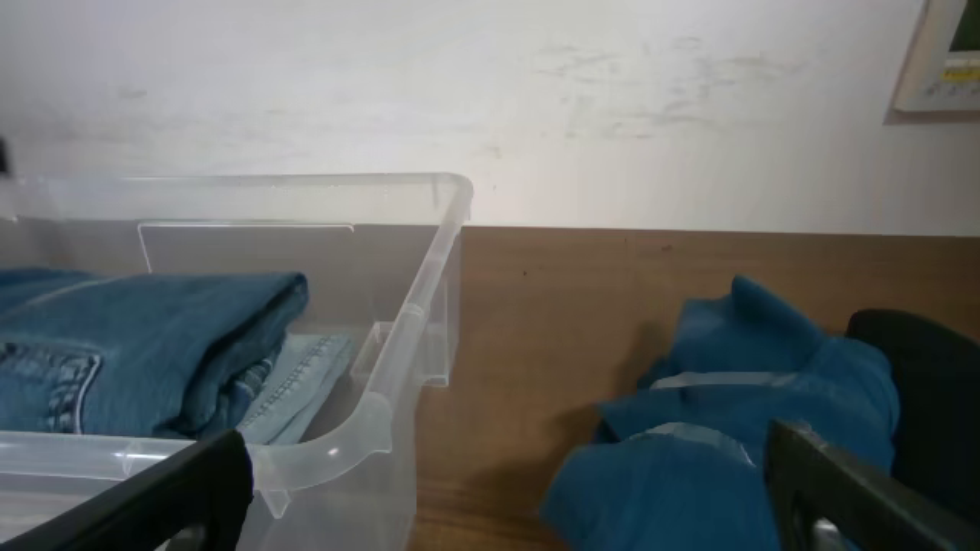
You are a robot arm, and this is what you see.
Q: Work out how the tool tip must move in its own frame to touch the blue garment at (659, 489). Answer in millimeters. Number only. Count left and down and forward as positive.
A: (-69, 89, 73)
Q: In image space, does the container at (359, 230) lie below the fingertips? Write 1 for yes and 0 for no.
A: 0
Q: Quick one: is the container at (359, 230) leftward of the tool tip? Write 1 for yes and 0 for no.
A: 1
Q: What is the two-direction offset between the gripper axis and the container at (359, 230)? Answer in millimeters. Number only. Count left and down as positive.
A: (103, 62)
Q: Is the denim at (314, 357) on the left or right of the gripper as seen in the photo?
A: left
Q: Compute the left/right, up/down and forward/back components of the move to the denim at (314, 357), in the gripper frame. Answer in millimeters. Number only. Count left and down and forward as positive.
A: (106, 102, 183)
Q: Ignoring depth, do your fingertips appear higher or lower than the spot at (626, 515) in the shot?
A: higher
